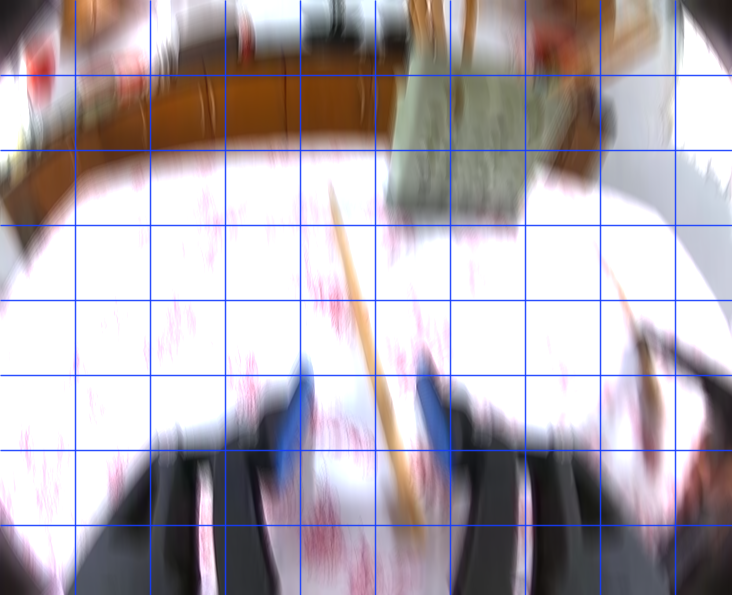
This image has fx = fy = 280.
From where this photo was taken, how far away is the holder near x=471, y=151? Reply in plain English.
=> 180 millimeters or so.
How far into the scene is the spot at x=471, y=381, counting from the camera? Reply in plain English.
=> Roughly 141 millimeters.
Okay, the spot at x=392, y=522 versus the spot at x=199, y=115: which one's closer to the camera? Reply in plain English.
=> the spot at x=392, y=522
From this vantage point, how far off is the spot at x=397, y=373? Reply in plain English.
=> Estimated at 142 millimeters.
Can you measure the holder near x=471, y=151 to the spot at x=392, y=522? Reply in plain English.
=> Best guess: 234 millimeters.
